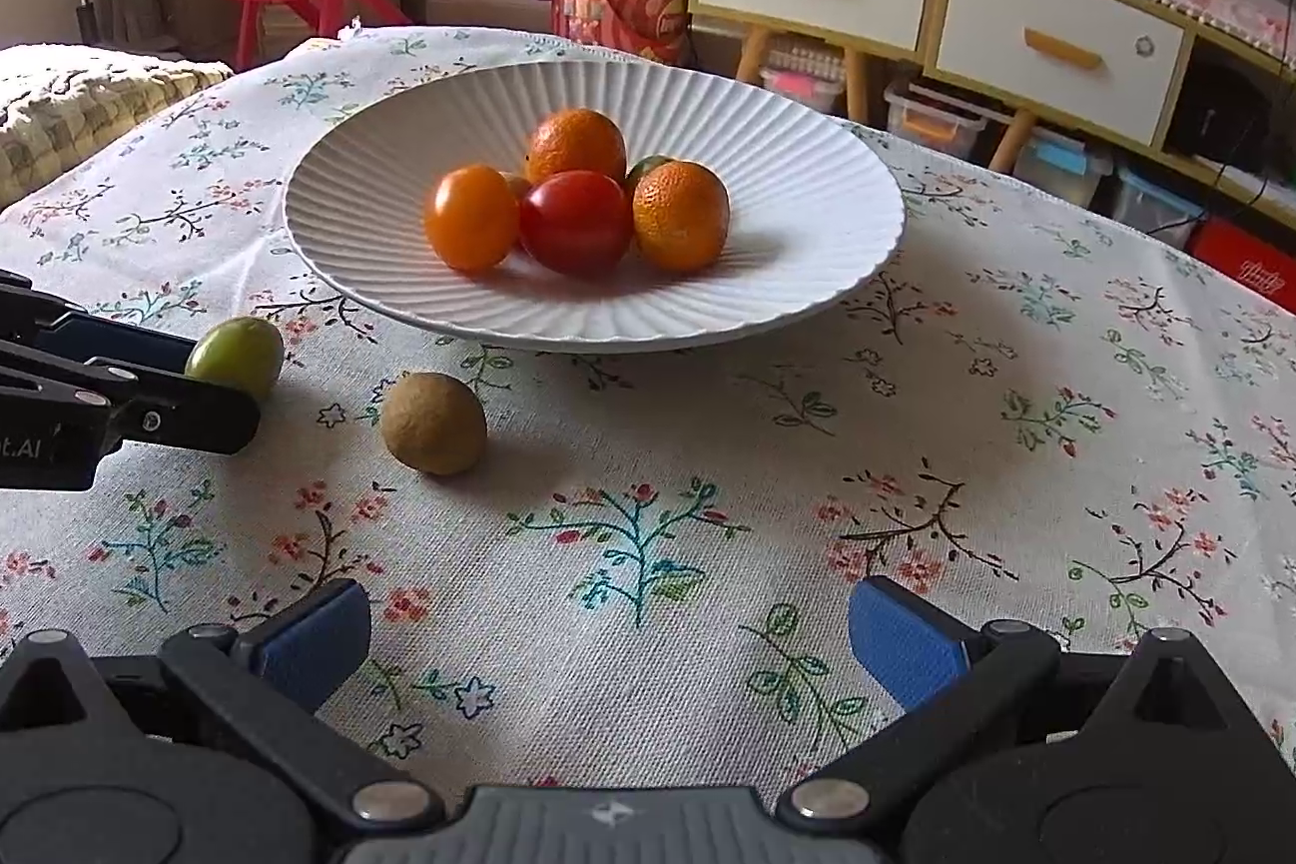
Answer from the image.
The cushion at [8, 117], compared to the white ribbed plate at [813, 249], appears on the left side in the image.
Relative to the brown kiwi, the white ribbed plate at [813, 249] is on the right in the image.
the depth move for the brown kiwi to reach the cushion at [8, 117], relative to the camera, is farther
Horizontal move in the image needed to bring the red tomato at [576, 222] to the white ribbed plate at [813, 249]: right.
